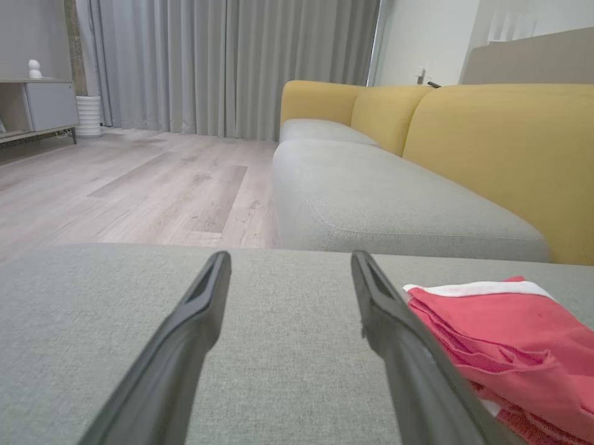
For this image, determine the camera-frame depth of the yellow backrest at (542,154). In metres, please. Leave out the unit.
0.77
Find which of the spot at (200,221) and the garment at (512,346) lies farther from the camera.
spot at (200,221)
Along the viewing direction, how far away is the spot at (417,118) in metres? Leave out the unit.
1.48
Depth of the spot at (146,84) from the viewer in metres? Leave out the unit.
3.18
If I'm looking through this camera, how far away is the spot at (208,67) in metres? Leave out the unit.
3.18
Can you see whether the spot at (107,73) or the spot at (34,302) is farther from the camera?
spot at (107,73)
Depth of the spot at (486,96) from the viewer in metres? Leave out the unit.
1.05
